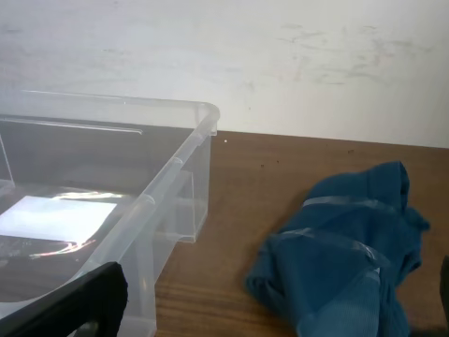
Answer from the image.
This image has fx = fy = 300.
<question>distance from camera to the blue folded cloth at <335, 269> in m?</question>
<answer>approximately 0.254 m</answer>
